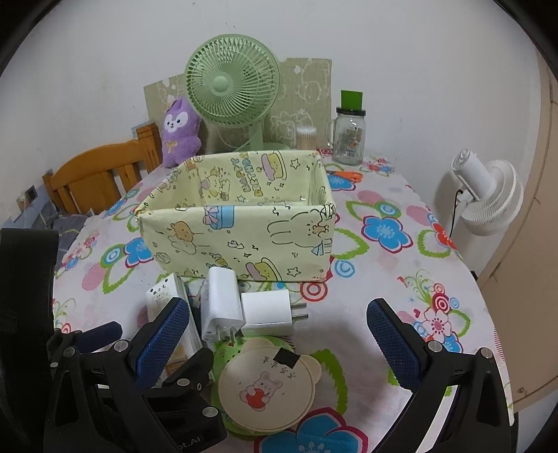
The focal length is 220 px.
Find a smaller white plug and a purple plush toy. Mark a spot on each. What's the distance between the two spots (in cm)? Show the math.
Smaller white plug: pixel (267, 308), depth: about 18.0 cm
Purple plush toy: pixel (181, 134), depth: about 50.5 cm
Offset across the image: about 43.4 cm
Depth offset = 50.5 - 18.0 = 32.5 cm
Total distance = sqrt(offset across the image^2 + depth offset^2) = sqrt(43.4^2 + 32.5^2) = 54.2 cm
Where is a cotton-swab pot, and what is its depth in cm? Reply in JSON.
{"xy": [306, 137], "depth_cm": 50.9}
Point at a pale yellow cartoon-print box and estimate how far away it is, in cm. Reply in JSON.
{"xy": [241, 216], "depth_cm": 17.2}
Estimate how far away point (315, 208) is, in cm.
16.6
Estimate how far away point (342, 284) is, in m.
0.22
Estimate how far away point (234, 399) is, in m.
0.12
